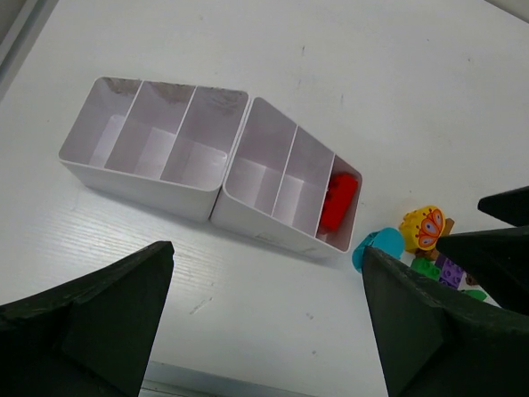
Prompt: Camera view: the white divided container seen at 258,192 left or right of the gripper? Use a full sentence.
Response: Aligning the TCP with the white divided container seen at 258,192 requires a shift to the left.

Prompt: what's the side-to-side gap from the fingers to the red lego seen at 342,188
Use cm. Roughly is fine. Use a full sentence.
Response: Measured left/right from the fingertips, the red lego seen at 342,188 sits 7 centimetres to the right.

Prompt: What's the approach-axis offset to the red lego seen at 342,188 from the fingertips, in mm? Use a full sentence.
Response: The axial distance from the jaws to the red lego seen at 342,188 is 179 millimetres.

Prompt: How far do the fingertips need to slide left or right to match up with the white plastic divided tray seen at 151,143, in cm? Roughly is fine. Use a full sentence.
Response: To line the gripper up with the white plastic divided tray seen at 151,143, it needs to move 14 centimetres to the left.

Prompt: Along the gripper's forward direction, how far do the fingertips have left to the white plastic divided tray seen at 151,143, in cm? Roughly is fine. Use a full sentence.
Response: In the pointing direction, the distance still to close between the jaws and the white plastic divided tray seen at 151,143 is 23 centimetres.

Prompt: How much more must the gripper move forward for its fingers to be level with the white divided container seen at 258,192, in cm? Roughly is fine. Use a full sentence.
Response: Moving straight along its axis, the tool tip reaches the level of the white divided container seen at 258,192 after 20 centimetres.

